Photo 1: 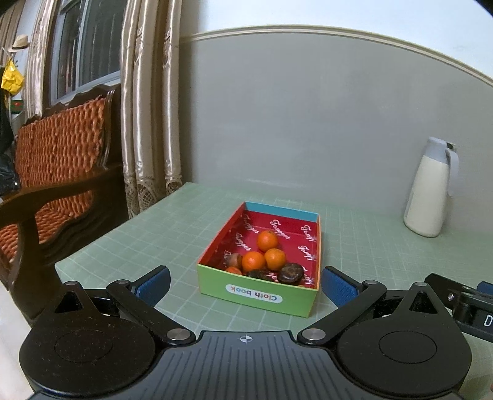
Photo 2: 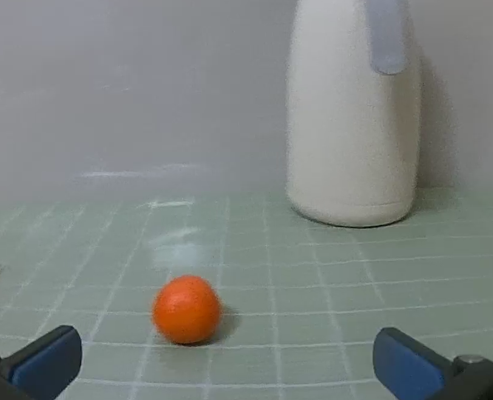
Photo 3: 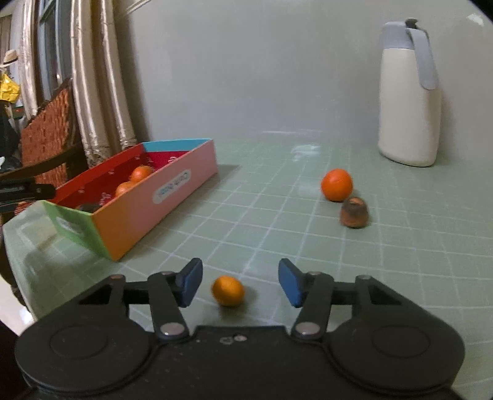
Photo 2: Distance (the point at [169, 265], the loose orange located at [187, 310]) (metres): 0.11
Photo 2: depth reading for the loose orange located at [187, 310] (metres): 0.23
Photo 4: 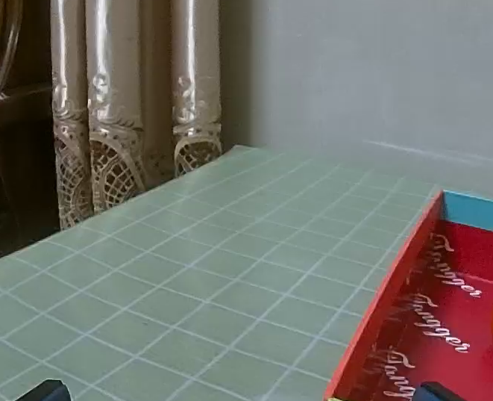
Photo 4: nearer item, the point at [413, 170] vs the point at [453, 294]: point at [453, 294]
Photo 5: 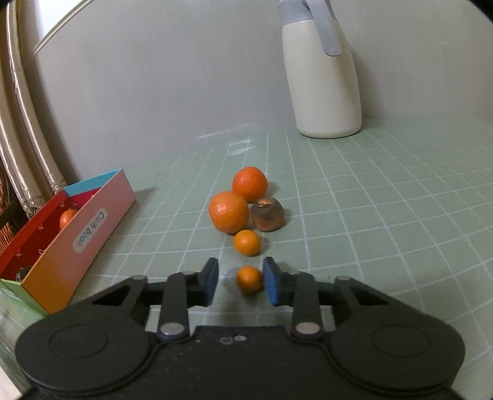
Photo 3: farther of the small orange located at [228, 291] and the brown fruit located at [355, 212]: brown fruit
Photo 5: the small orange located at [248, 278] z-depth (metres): 0.15
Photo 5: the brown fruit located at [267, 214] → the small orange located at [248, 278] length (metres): 0.06
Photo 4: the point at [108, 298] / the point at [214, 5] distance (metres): 0.43
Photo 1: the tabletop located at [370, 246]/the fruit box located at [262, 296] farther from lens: tabletop
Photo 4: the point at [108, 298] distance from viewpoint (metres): 0.33
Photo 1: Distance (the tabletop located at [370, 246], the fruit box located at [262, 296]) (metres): 0.31
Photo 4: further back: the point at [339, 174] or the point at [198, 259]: point at [339, 174]
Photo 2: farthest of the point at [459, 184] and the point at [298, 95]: point at [459, 184]
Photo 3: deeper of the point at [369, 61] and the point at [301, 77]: point at [301, 77]
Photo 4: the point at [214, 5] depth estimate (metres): 0.64
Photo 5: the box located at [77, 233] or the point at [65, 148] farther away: point at [65, 148]
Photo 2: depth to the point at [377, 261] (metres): 0.34
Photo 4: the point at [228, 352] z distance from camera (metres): 0.28
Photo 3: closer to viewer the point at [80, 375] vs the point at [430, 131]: point at [80, 375]
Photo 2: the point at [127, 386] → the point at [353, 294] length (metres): 0.16
